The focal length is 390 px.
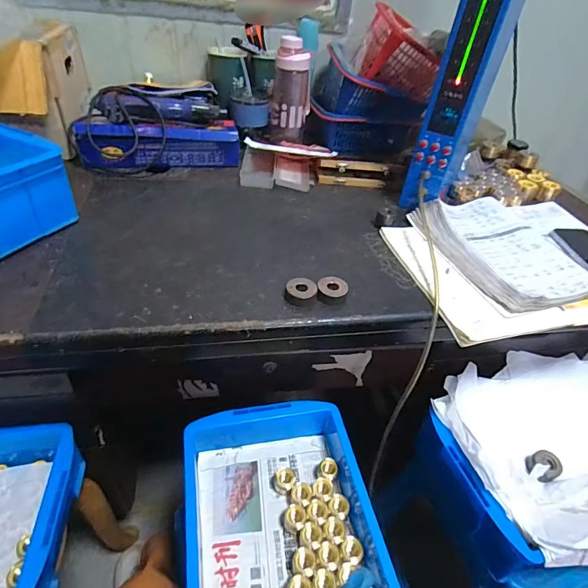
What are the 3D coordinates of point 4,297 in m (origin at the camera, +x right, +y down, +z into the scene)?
(-0.338, 0.004, 0.460)

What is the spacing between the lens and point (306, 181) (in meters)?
0.76

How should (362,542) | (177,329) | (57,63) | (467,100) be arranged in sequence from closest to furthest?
(177,329) < (362,542) < (467,100) < (57,63)

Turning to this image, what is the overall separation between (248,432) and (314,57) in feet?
2.52

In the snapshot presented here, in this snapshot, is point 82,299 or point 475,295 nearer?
point 82,299

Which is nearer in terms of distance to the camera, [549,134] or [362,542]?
[362,542]

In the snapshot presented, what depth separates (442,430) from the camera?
0.62 m

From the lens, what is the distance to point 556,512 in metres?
0.55

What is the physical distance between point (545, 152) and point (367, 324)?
971mm

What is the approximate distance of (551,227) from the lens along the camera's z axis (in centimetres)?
70.6

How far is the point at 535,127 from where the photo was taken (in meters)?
1.08

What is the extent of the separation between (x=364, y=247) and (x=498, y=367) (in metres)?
0.33

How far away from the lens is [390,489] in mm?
854

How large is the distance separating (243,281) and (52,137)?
0.49 meters

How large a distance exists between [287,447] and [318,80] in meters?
0.76

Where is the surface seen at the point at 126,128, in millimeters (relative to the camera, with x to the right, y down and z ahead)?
(-300, -296, 705)

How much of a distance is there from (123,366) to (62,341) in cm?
22.6

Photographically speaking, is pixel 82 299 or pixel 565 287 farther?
pixel 565 287

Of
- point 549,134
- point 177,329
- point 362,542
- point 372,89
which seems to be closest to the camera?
point 177,329

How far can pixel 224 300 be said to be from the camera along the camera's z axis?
495 mm

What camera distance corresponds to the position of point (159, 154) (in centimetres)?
72.6

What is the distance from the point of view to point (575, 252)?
0.64 metres

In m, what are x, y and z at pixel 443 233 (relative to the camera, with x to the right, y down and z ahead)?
(0.245, -0.099, 0.646)
